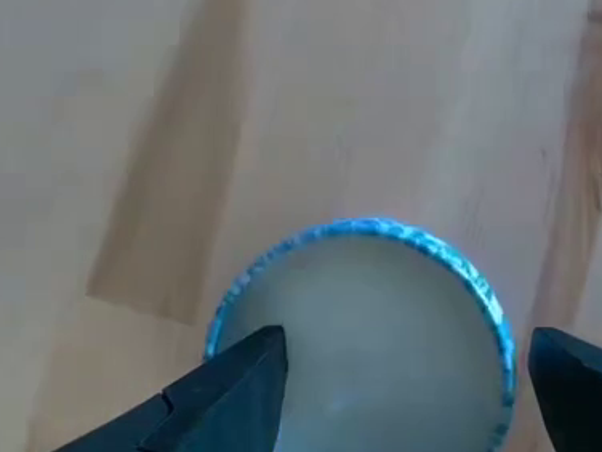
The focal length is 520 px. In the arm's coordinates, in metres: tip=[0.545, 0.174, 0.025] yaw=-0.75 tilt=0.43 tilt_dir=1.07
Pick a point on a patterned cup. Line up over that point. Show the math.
Patterned cup: at (362, 375)
Spot straight below the gripper: (420, 346)
Error right in the image ~ -0.012 m
Error up in the image ~ -0.006 m
Image right, in the arm's axes = (cos(yaw), sin(yaw)) = (cos(-0.75), sin(-0.75)) = (0.732, -0.682)
Image up, in the arm's axes = (-sin(yaw), cos(yaw)) = (0.682, 0.732)
Move = error right * image right + error up * image up = -0.012 * (0.732, -0.682) + (-0.006) * (0.682, 0.732) = (-0.013, 0.004) m
Goal = tip + move = (0.545, 0.174) + (-0.013, 0.004) = (0.532, 0.178) m
Distance to move = sqrt((-0.013)**2 + 0.004**2) = 0.014 m
Lined up before the move (within 0.02 m)? 0.014 < 0.02, so yes
